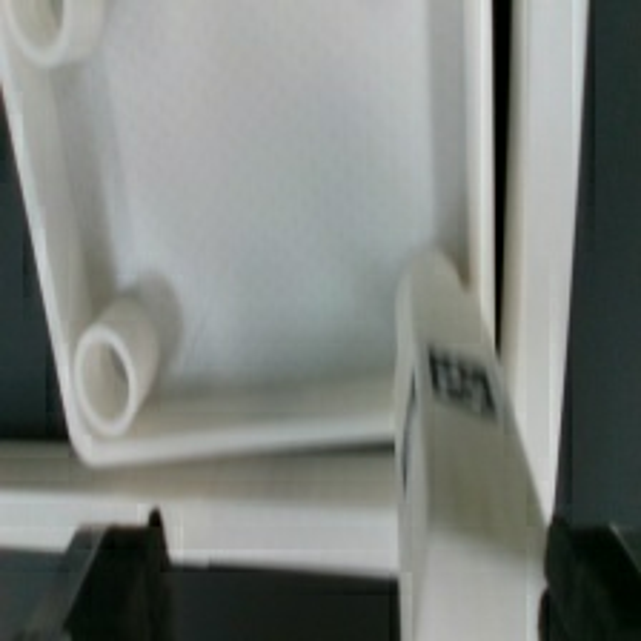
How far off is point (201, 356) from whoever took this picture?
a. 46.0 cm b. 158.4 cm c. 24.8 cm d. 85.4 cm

c.

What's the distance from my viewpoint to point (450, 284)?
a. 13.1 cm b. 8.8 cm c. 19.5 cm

c.

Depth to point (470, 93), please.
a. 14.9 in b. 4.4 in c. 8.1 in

c.

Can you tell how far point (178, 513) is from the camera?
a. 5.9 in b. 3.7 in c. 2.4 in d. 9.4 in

d.

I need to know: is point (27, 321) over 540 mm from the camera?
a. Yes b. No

b.

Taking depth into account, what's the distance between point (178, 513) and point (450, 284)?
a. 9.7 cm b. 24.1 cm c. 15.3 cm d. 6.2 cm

c.

